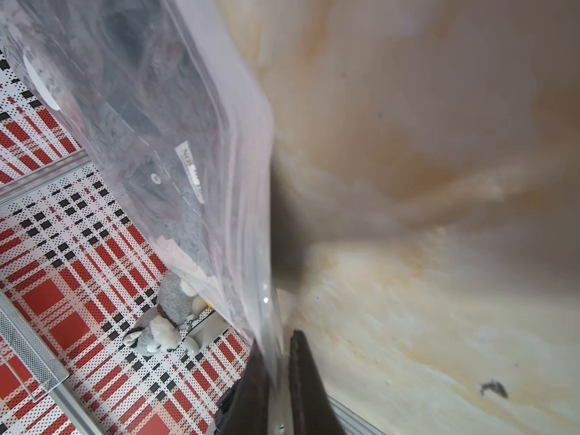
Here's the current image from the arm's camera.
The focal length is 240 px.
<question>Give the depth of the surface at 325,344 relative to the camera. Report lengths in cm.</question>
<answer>21.6 cm</answer>
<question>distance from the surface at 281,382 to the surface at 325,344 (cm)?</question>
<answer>15.9 cm</answer>
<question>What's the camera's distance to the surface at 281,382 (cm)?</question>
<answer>7.2 cm</answer>
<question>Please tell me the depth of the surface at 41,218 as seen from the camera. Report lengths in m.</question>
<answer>0.668 m</answer>
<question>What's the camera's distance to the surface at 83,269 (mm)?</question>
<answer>685 mm</answer>
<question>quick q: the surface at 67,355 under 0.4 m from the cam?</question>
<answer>no</answer>
